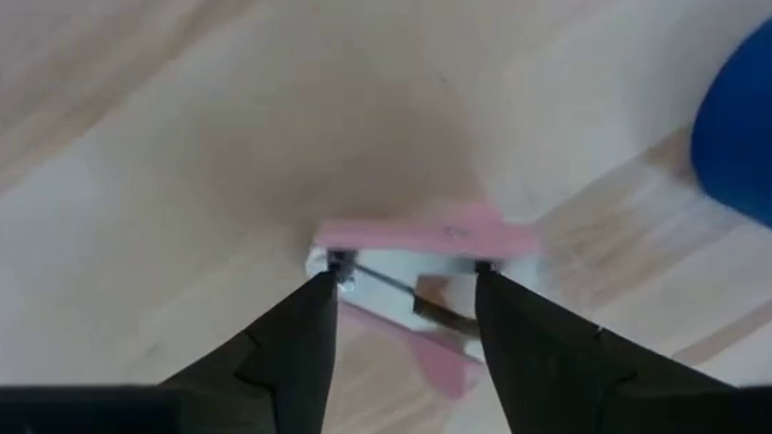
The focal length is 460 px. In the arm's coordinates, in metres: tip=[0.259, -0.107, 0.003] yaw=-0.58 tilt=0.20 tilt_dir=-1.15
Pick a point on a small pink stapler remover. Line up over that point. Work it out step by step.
Small pink stapler remover: at (408, 287)
Where the gripper would land: (400, 260)
Gap right in the picture ≈ 0.003 m
Gap up in the picture ≈ -0.012 m
Picture right, in the arm's axes = (cos(yaw), sin(yaw)) = (cos(-0.58), sin(-0.58)) = (0.836, -0.548)
Picture up, in the arm's axes = (-sin(yaw), cos(yaw)) = (0.548, 0.836)
Move = gap right × picture right + gap up × picture up = 0.003 × (0.836, -0.548) + (-0.012) × (0.548, 0.836) = (-0.004, -0.012) m
Target = tip + move = (0.259, -0.107) + (-0.004, -0.012) = (0.255, -0.119) m
Distance to move = √((-0.004)² + (-0.012)²) = 0.013 m
Lined up before the move (within 0.02 m)? 0.013 < 0.02, so yes
